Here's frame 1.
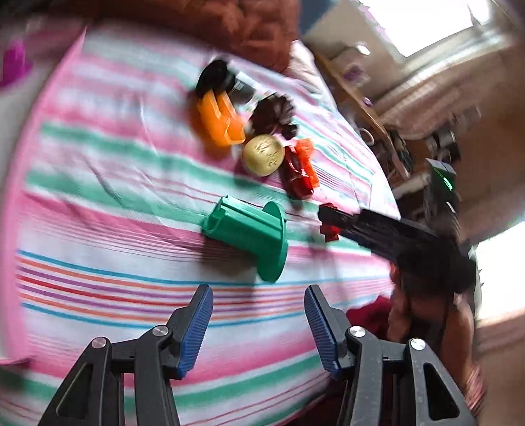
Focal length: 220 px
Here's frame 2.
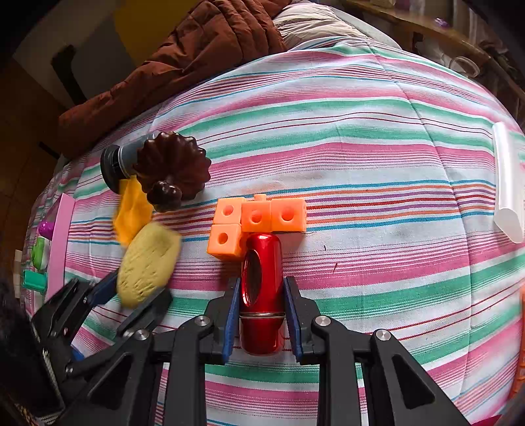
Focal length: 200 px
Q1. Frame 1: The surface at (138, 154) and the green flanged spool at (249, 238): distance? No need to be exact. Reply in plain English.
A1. Taking depth into account, the surface at (138, 154) and the green flanged spool at (249, 238) are 112 mm apart.

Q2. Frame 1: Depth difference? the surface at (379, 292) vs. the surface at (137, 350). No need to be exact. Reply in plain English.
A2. The distance from the camera to the surface at (379, 292) exceeds that to the surface at (137, 350) by 264 mm.

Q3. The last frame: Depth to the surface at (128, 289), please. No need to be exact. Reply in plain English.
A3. The surface at (128, 289) sits 123 mm from the camera.

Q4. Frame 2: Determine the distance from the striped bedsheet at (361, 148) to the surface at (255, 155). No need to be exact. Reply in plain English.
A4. The Euclidean distance from the striped bedsheet at (361, 148) to the surface at (255, 155) measures 89 mm.

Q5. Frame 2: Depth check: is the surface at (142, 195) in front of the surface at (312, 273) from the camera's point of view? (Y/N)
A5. N

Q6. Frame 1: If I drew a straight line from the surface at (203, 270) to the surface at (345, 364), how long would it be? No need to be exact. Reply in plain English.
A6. The real-world distance between the surface at (203, 270) and the surface at (345, 364) is approximately 115 mm.

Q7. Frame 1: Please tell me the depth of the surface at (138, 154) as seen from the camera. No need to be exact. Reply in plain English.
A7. The camera sees the surface at (138, 154) at a depth of 148 mm.

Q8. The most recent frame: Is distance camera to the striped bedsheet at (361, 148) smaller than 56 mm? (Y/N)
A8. N

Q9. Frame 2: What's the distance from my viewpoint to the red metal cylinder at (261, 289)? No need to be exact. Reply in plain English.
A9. The red metal cylinder at (261, 289) has a depth from the camera of 104 mm.

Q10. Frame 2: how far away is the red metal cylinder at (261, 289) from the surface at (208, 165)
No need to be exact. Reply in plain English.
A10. Straight-line distance, the surface at (208, 165) to the red metal cylinder at (261, 289): 102 mm.

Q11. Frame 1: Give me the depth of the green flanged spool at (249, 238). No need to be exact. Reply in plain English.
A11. Along the camera's viewing axis, the green flanged spool at (249, 238) is 158 mm out.

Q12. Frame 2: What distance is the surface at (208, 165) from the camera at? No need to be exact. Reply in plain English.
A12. From where the picture was taken, the surface at (208, 165) is about 149 mm away.

